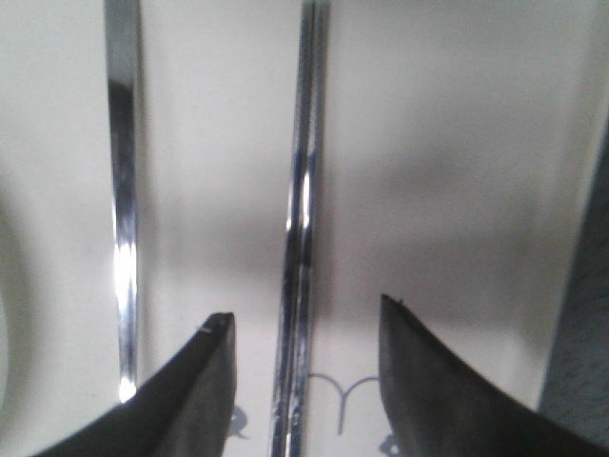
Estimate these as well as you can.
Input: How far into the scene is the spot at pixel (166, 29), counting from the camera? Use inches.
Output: Close to 5.5 inches.
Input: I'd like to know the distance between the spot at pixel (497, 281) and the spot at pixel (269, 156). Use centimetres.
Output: That's roughly 8.6 centimetres.
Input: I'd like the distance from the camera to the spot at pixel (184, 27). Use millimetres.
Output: 140 millimetres from the camera.
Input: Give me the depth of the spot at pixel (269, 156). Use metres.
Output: Somewhere near 0.149 metres.
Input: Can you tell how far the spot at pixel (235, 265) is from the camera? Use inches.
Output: 6.2 inches, roughly.
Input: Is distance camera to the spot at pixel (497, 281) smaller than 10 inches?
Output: Yes
